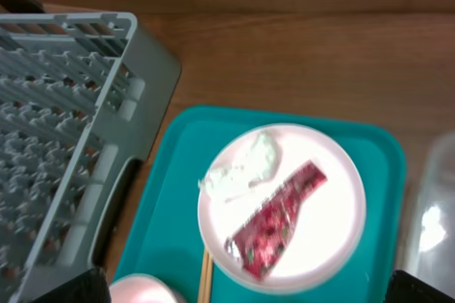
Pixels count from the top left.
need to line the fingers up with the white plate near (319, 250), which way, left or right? right
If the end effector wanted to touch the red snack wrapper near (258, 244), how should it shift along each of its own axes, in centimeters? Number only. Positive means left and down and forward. -1.2, 13.9, 20.0
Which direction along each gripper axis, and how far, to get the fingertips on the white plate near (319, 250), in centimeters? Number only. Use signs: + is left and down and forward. -7.6, 13.8, 19.0
